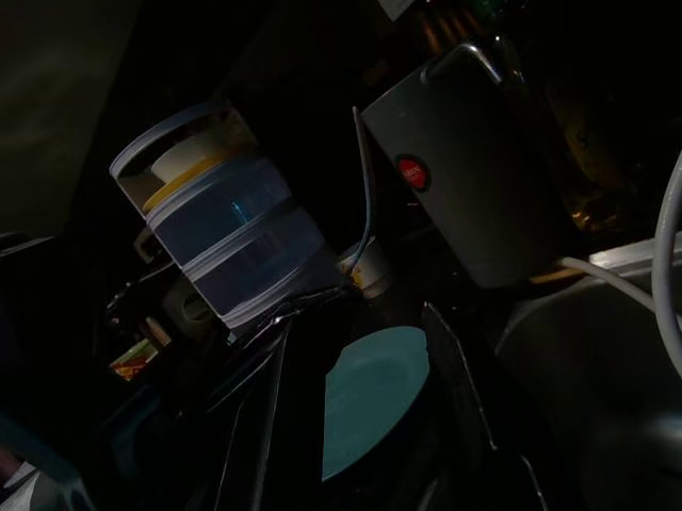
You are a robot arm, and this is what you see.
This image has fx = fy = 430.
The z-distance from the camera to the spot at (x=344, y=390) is forty-seven centimetres.
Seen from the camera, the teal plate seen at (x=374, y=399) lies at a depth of forty-one centimetres.
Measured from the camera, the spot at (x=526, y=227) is forty-two centimetres away.
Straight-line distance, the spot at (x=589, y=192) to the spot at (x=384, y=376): twenty-seven centimetres.
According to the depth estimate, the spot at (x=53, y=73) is seventy centimetres from the camera.
